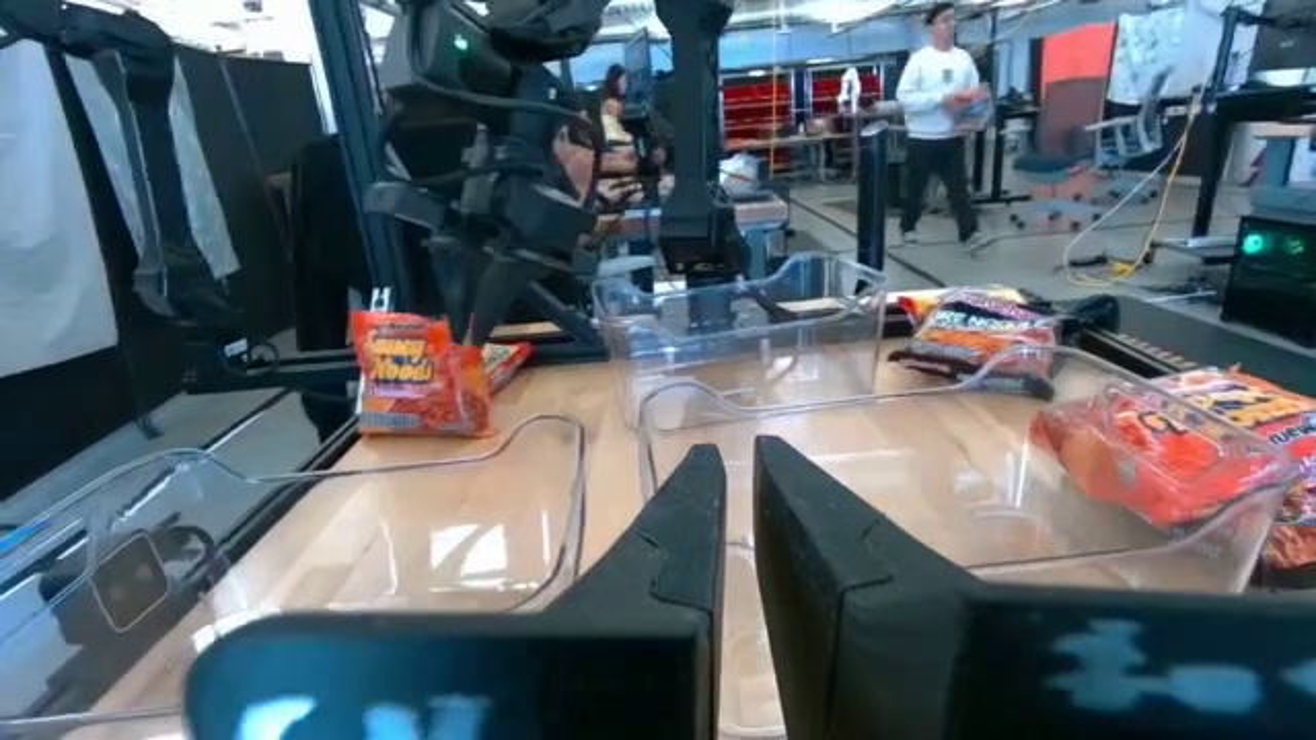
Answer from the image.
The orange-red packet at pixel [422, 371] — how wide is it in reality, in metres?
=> 0.117 metres.
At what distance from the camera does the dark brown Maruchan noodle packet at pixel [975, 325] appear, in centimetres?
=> 61.3 centimetres.
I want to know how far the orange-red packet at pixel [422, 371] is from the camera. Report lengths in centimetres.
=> 60.8 centimetres.
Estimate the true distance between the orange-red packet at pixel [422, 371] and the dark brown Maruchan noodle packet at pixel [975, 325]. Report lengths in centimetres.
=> 51.1 centimetres.
